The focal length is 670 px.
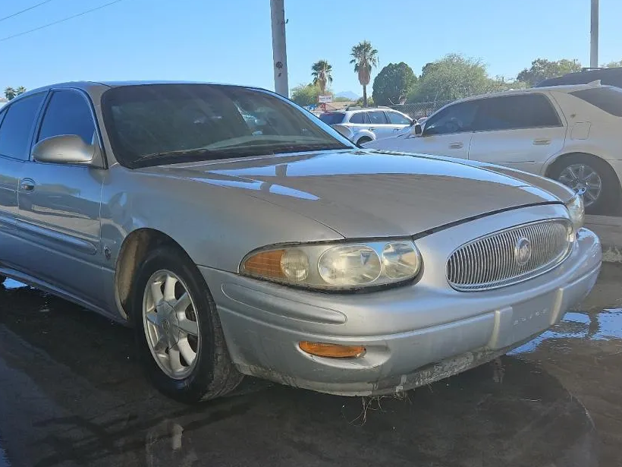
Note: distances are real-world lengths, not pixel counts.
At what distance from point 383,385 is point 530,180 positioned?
1.53 m

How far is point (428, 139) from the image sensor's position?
8269 mm

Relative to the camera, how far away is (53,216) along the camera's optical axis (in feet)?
12.6

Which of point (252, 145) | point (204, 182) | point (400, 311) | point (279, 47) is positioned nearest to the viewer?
point (400, 311)

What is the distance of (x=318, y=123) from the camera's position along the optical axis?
14.6 feet

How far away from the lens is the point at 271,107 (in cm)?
431

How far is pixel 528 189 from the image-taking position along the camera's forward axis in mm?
3214

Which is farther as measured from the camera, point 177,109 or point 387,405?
point 177,109

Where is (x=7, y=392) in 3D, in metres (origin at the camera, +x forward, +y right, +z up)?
(3.26, -1.50, -0.78)

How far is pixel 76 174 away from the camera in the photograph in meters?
3.64

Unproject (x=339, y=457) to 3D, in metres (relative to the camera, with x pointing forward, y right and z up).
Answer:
(2.61, 0.11, -0.86)

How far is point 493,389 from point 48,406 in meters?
2.07

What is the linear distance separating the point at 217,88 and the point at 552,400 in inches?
103

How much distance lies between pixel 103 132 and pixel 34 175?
0.79 metres

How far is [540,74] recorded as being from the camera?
52293 mm

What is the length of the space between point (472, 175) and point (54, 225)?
7.71 ft

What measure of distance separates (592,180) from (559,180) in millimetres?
318

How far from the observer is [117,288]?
332 cm

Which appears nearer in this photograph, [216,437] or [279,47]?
[216,437]

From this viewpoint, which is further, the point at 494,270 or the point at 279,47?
the point at 279,47

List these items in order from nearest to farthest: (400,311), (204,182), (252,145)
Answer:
(400,311), (204,182), (252,145)

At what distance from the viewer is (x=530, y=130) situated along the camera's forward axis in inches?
291

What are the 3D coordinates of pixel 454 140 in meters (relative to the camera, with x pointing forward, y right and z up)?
(8.00, 1.70, 1.10)
